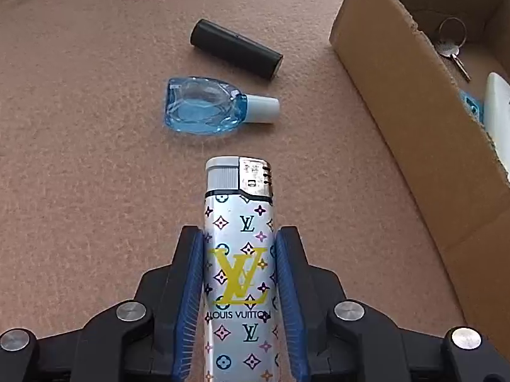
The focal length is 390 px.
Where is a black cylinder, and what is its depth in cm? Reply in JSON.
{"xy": [224, 44], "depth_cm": 20.6}
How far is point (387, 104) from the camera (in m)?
0.19
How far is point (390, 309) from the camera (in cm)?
14.7
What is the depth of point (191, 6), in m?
0.24
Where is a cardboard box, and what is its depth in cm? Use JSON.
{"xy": [507, 36], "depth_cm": 24.9}
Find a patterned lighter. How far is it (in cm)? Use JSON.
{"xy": [242, 323], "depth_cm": 9.9}
